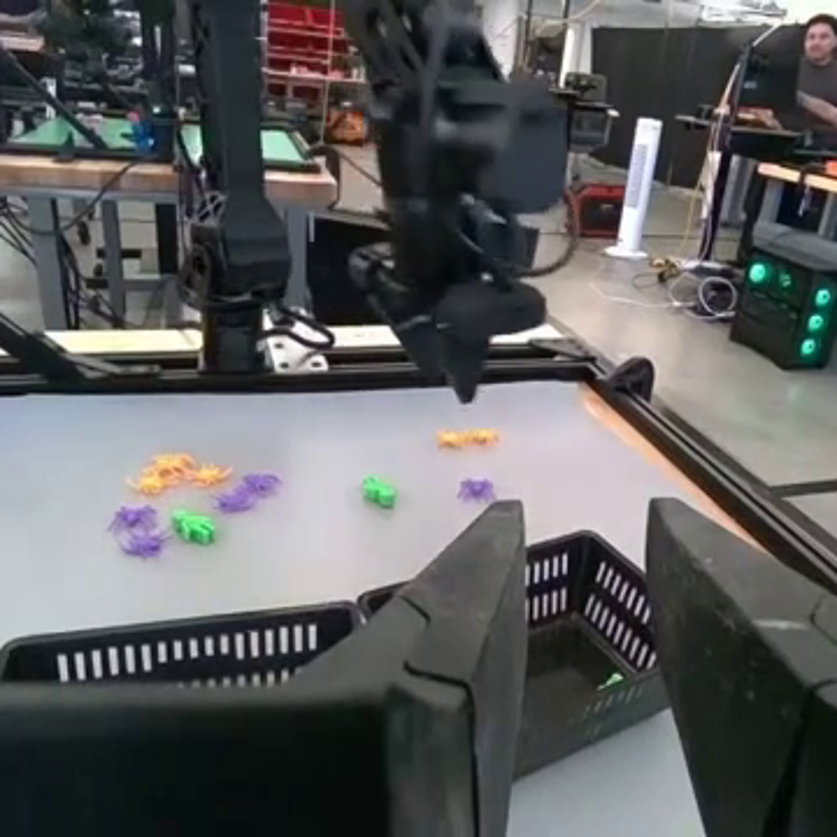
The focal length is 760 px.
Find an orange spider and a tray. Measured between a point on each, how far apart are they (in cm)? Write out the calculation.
Orange spider: pixel (210, 475), depth ≈ 57.1 cm
Tray: pixel (591, 642), depth ≈ 45.1 cm
Gap in the image plane ≈ 29.0 cm
Depth gap = 57.1 − 45.1 = 12.0 cm
Total distance = √(gap in the image plane² + depth gap²) = √(29.0² + 12.0²) = 31.4 cm
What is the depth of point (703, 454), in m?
0.66
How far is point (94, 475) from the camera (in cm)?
55.8
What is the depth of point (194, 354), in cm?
73.3
